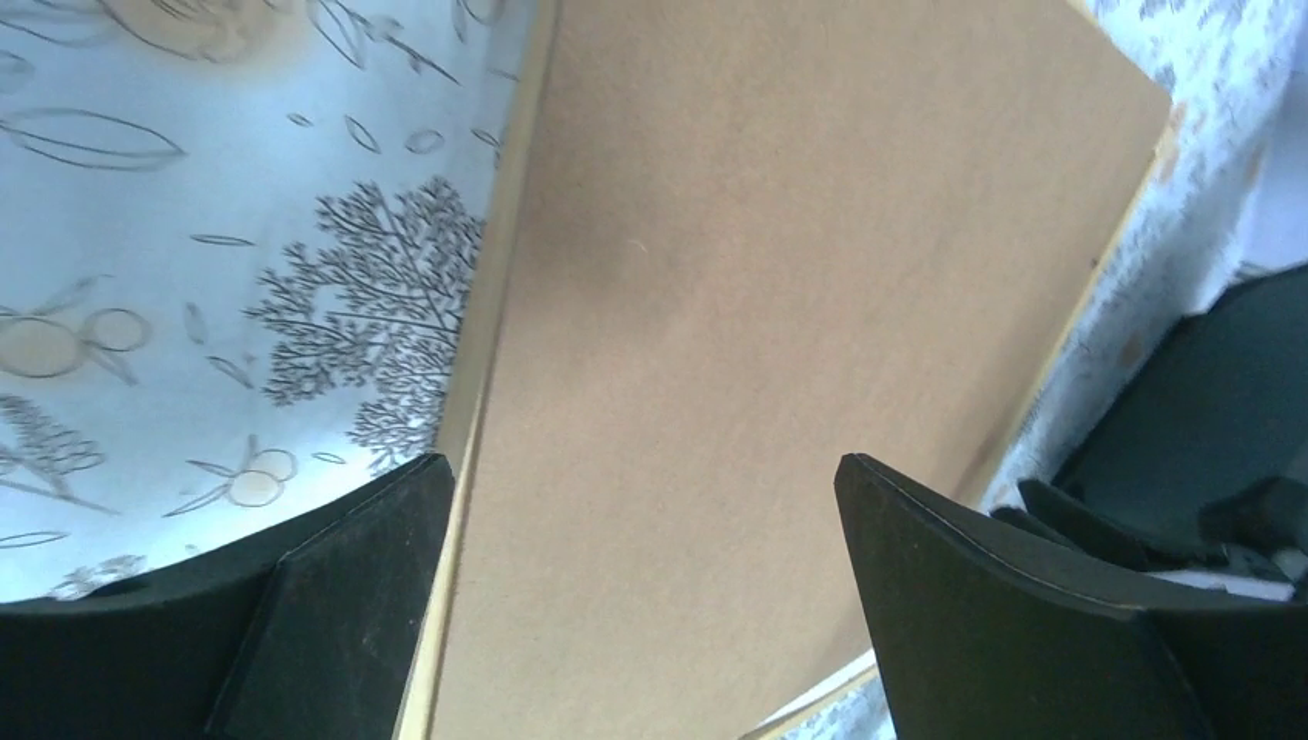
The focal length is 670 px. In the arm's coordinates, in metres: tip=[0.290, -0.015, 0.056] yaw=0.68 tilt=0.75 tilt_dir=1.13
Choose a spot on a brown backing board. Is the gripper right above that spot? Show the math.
Brown backing board: pixel (833, 181)
Spot straight below the gripper: (549, 383)
Error right in the image ≈ 0.107 m
Error up in the image ≈ 0.036 m
Image right, in the arm's axes = (cos(yaw), sin(yaw)) = (cos(0.68), sin(0.68)) = (0.778, 0.629)
Image up, in the arm's axes = (-sin(yaw), cos(yaw)) = (-0.629, 0.778)
Move = error right × image right + error up × image up = 0.107 × (0.778, 0.629) + 0.036 × (-0.629, 0.778) = (0.061, 0.095) m
Target = tip + move = (0.290, -0.015) + (0.061, 0.095) = (0.351, 0.080) m
Distance to move = √(0.061² + 0.095²) = 0.113 m
Lined up (within 0.02 m)? 0.113 ≥ 0.02, so no
